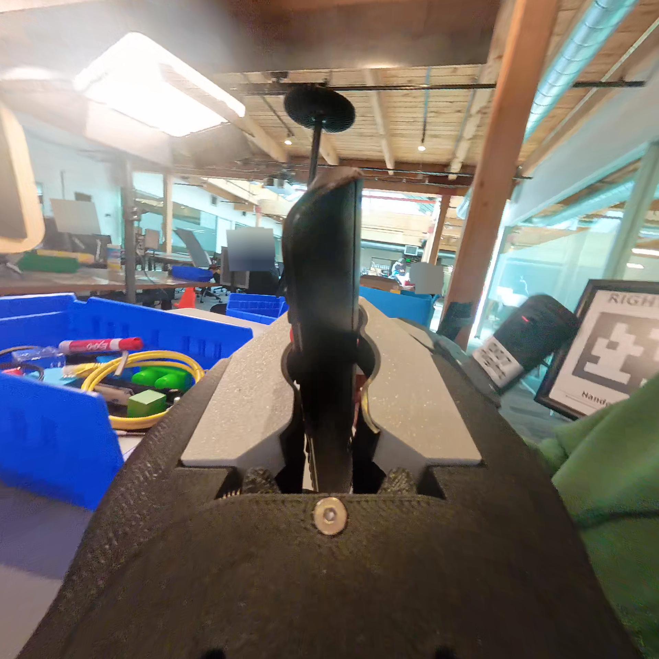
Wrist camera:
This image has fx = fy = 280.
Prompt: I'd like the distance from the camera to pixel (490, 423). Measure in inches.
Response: ~2.8 in

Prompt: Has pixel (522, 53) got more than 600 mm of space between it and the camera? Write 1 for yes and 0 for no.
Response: 1

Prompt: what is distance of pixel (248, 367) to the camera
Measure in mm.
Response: ~89 mm

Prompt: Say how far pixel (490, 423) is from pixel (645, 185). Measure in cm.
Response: ~343.0 cm

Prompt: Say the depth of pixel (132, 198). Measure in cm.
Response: ~69.3 cm

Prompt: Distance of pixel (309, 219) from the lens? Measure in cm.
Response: ~7.7 cm

